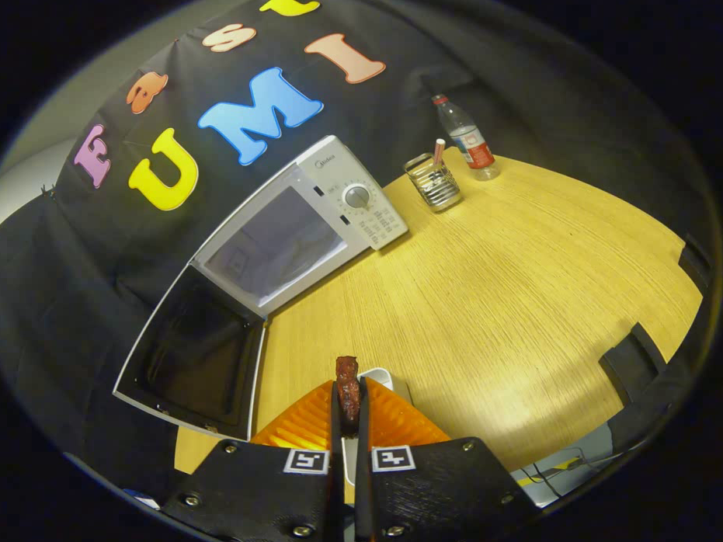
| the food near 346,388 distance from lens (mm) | 113 |
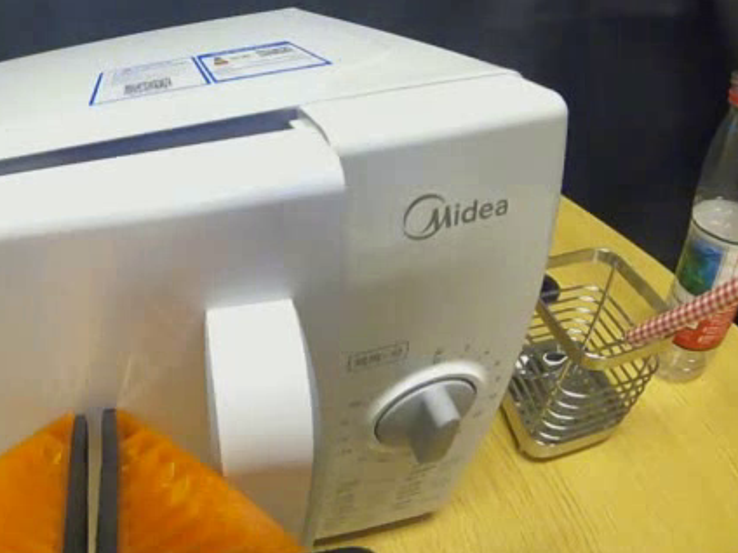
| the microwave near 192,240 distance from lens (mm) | 113 |
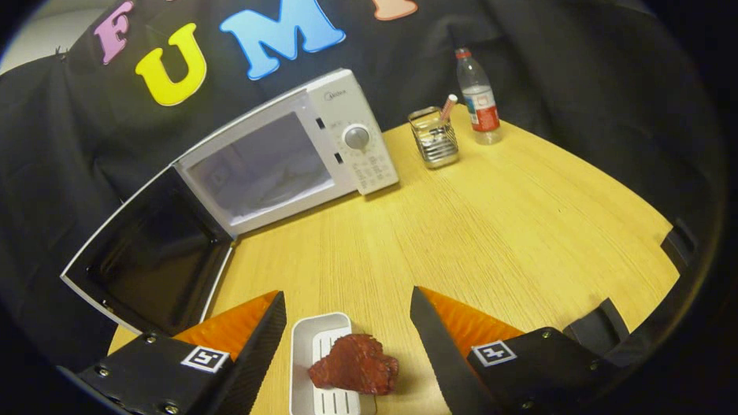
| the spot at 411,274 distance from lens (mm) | 288 |
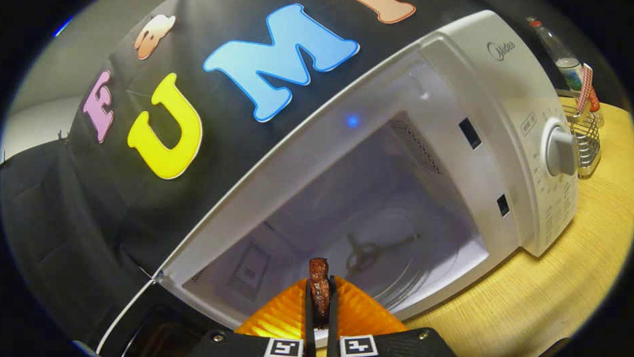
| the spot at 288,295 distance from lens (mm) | 106 |
